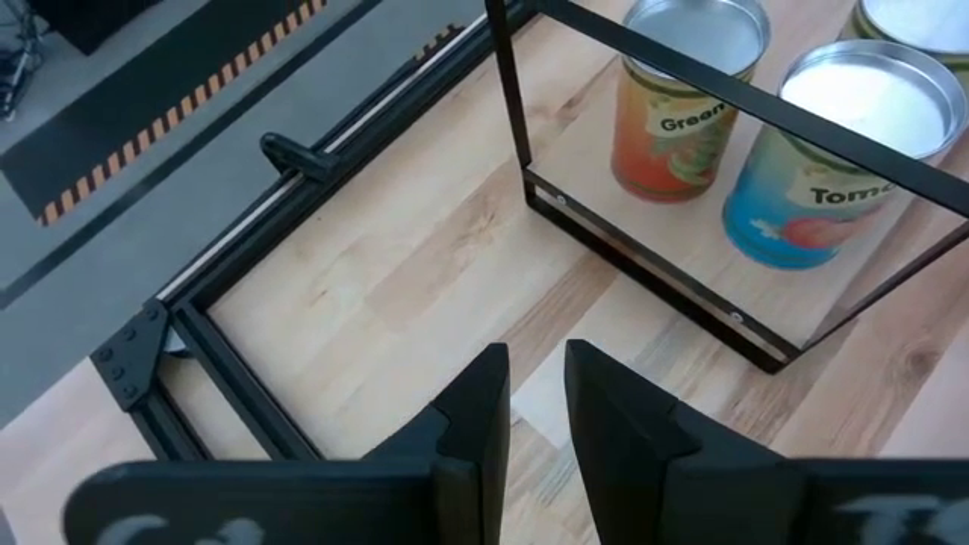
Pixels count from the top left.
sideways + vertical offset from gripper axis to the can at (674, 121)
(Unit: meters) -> It's 0.081 m to the right and 0.045 m up in the gripper's frame.
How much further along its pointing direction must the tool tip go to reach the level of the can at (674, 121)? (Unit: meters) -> Something like 0.158 m.
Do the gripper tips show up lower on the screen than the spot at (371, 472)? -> No.
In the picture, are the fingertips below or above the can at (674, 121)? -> In the picture, the fingertips are below the can at (674, 121).
